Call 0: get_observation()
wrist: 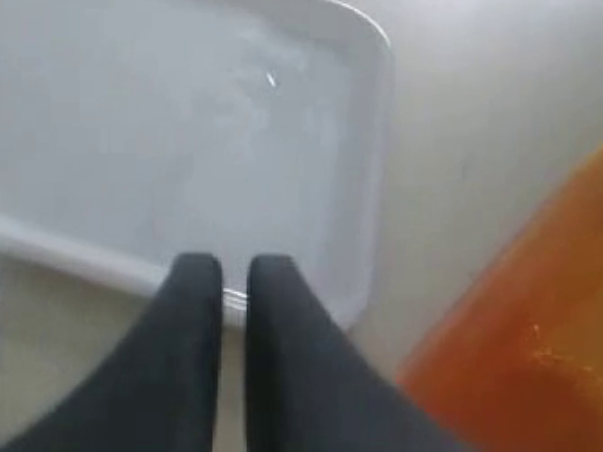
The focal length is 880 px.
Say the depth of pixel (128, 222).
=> 31.7 centimeters
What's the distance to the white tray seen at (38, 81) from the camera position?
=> 34.6 centimeters
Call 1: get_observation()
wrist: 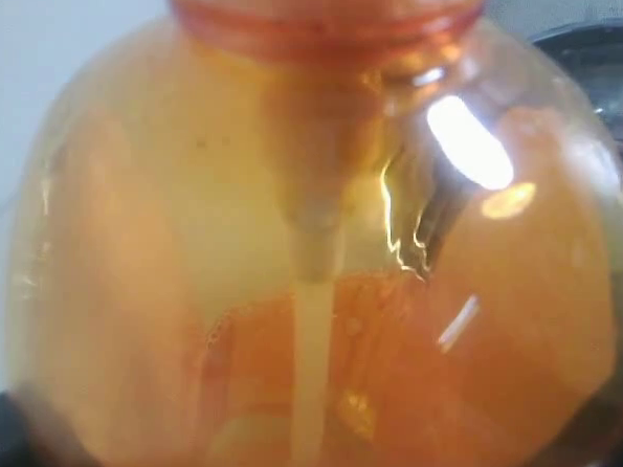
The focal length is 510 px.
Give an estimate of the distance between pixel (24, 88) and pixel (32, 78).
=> 1.0 centimeters
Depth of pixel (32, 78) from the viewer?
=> 35.0 centimeters
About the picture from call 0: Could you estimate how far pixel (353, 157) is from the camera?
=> 37.1 centimeters
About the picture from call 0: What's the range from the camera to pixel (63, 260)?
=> 29.5 centimeters
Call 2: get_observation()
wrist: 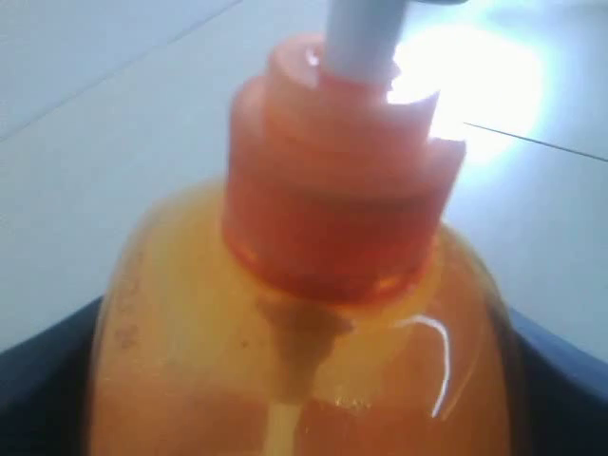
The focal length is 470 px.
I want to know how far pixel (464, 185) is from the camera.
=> 45.5 centimeters
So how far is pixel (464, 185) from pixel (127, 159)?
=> 32.1 centimeters
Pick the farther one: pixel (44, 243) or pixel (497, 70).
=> pixel (497, 70)
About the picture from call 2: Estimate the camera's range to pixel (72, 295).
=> 32.2 centimeters
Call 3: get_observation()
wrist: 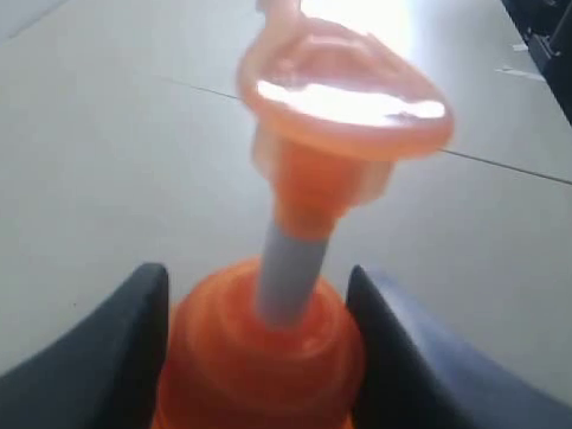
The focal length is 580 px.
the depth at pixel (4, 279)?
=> 39.5 centimeters
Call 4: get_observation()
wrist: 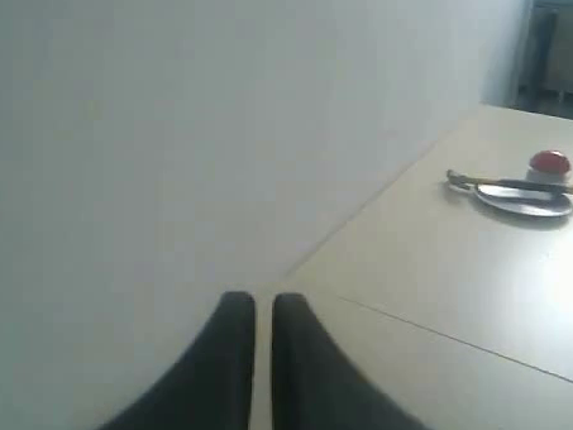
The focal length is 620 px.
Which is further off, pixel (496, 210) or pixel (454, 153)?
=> pixel (454, 153)
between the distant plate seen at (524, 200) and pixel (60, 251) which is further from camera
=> the distant plate seen at (524, 200)
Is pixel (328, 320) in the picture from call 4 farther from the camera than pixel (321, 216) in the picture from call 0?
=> yes
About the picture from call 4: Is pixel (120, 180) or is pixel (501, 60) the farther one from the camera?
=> pixel (501, 60)
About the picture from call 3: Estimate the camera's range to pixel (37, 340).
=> 36.6 centimeters
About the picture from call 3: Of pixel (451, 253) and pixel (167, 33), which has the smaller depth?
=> pixel (451, 253)
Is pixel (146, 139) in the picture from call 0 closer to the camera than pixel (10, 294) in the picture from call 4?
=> yes
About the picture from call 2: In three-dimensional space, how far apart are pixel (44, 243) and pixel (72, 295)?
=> 5.9 centimeters
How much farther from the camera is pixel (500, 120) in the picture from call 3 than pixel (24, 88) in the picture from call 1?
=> 37.2 centimeters
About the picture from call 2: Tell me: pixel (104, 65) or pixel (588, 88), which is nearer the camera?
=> pixel (104, 65)
